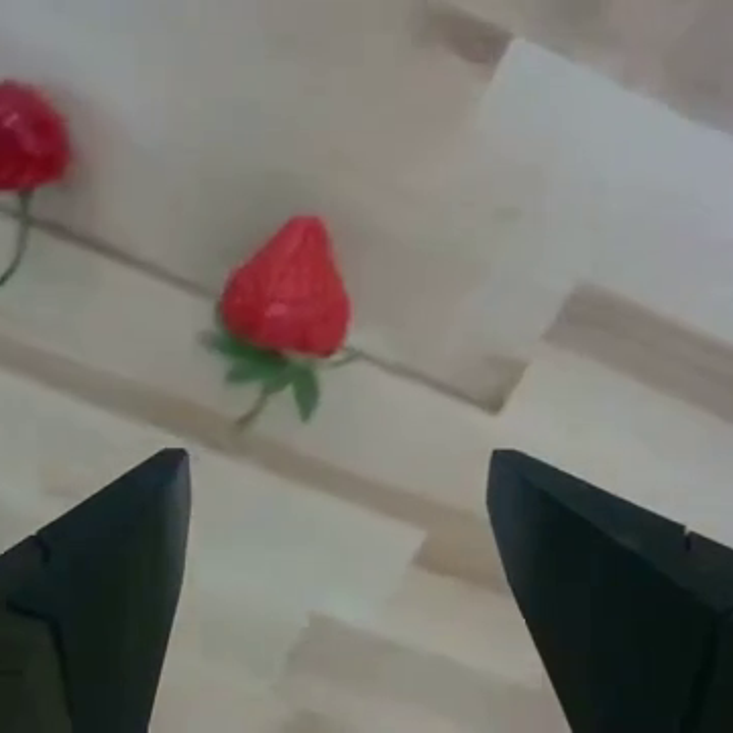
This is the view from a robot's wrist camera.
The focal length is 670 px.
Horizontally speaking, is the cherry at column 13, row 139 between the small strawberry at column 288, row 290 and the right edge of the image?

no

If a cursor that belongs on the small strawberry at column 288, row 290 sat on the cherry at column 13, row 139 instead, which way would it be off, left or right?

left

